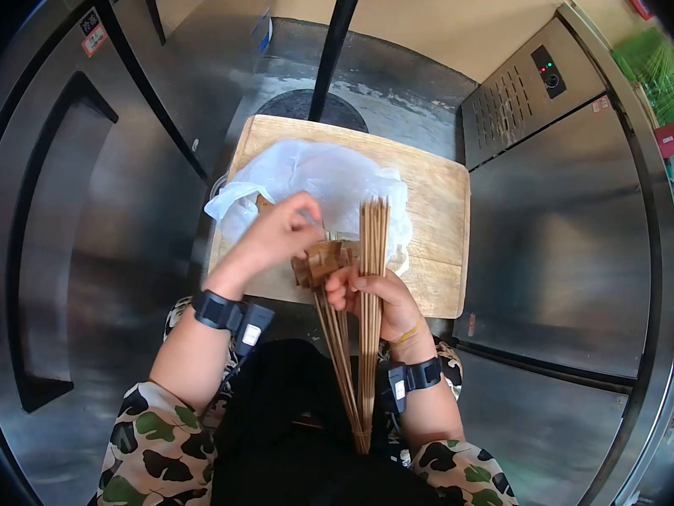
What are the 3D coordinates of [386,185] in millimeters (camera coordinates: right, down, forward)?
(73, -101, 375)

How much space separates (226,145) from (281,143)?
0.329 metres

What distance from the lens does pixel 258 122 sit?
0.438 meters

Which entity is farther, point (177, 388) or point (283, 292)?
point (283, 292)

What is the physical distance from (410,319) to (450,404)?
0.141 meters

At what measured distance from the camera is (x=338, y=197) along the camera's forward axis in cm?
36.3

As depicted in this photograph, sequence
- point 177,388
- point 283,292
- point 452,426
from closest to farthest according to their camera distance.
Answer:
point 177,388
point 452,426
point 283,292

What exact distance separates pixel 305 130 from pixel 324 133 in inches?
1.50

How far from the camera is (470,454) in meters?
0.223

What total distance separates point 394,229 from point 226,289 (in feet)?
0.852

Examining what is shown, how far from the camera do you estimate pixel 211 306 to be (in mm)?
245

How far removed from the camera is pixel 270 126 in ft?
1.446

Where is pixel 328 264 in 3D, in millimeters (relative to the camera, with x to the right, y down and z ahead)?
(-11, 15, 345)

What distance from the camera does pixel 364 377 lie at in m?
0.320

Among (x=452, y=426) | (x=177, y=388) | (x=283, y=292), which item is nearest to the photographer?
(x=177, y=388)

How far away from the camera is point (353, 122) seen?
0.846 metres

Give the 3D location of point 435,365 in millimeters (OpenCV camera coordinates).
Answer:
(130, 147, 301)

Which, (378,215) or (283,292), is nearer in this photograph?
(378,215)

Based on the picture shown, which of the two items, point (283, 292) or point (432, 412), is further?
point (283, 292)

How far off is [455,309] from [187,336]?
471 mm

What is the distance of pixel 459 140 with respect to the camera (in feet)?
3.190

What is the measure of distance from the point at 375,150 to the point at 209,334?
1.406 feet

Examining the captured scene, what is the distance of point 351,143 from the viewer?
46.7cm
